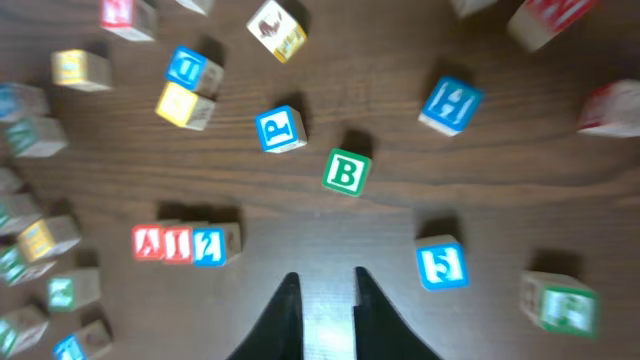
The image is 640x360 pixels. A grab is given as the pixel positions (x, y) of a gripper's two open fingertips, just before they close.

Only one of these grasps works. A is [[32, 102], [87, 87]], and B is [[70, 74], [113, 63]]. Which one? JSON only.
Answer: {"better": "B", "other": "finger_hits_object"}

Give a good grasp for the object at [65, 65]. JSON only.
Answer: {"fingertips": [[75, 41], [102, 112]]}

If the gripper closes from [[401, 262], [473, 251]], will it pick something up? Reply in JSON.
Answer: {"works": true}

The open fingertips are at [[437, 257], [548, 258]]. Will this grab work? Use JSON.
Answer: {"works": false, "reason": "finger_hits_object"}

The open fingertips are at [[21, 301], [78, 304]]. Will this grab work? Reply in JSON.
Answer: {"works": false, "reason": "finger_hits_object"}

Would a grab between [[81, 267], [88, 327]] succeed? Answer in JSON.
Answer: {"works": false, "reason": "blocked"}

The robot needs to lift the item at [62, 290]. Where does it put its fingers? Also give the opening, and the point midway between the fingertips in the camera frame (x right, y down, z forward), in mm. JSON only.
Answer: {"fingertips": [[67, 266], [104, 300]], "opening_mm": 54, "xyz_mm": [-234, 106, 325]}

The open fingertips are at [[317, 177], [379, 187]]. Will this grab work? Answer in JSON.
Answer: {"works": true}

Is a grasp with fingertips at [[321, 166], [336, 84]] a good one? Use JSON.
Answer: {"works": false, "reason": "finger_hits_object"}

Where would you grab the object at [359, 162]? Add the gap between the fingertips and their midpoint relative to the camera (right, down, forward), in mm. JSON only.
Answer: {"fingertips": [[319, 162], [381, 181]], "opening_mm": 52, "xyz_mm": [26, -5, 259]}

